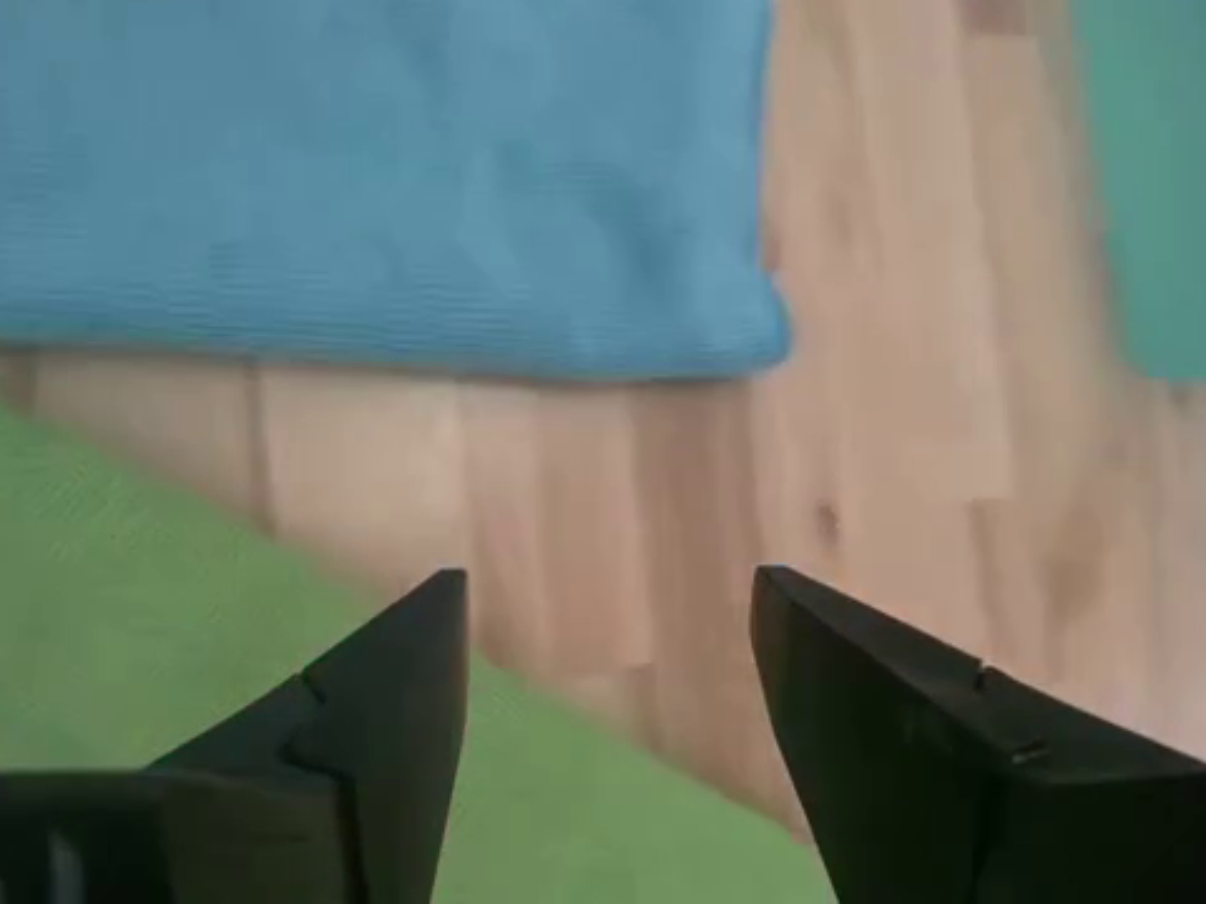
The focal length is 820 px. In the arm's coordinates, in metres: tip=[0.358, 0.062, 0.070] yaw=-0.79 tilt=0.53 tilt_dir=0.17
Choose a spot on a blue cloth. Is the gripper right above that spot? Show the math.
Blue cloth: pixel (425, 184)
Going straight down, the gripper lands at: (459, 559)
Gap right in the image ≈ -0.010 m
Gap up in the image ≈ 0.088 m
Image right, in the arm's axes = (cos(yaw), sin(yaw)) = (cos(-0.79), sin(-0.79)) = (0.704, -0.710)
Image up, in the arm's axes = (-sin(yaw), cos(yaw)) = (0.710, 0.704)
Move = gap right · image right + gap up · image up = -0.010 · (0.704, -0.710) + 0.088 · (0.710, 0.704) = (0.055, 0.069) m
New position = tip + move = (0.358, 0.062) + (0.055, 0.069) = (0.413, 0.131) m
Length of the move = √(0.055² + 0.069²) = 0.088 m
Lined up (within 0.02 m)? 0.088 ≥ 0.02, so no
